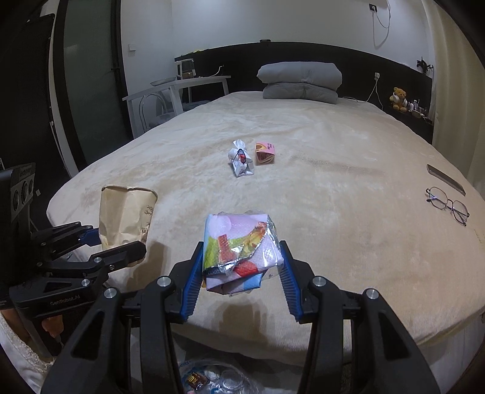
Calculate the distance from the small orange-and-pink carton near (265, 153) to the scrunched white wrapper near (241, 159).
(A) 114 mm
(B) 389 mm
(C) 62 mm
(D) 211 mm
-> C
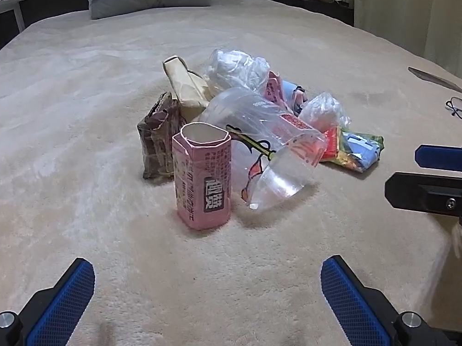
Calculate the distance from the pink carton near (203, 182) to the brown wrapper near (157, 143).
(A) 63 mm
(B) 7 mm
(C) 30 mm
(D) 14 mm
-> A
